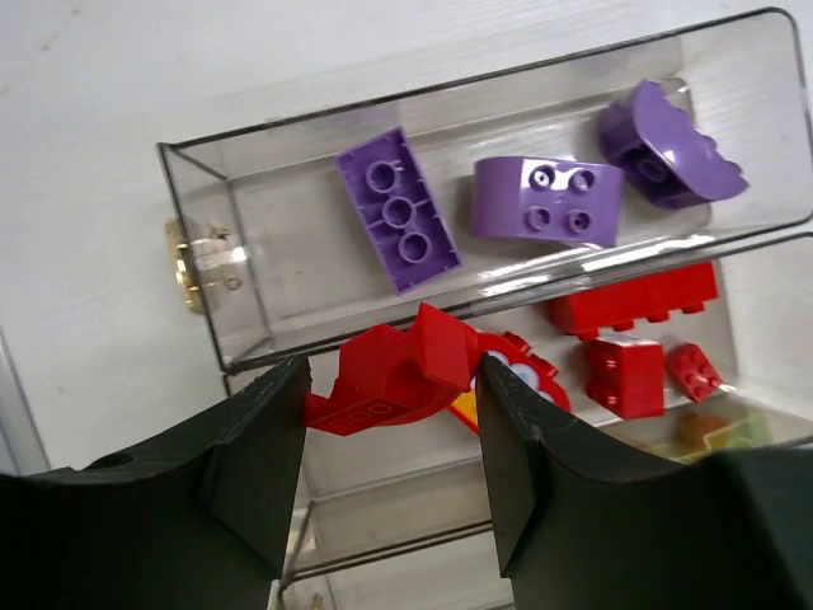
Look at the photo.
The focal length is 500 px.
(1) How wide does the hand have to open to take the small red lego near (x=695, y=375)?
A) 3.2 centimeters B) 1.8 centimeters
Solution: B
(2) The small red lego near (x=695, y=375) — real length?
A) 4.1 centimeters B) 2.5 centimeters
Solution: B
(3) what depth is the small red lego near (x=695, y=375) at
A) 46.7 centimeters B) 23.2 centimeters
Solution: B
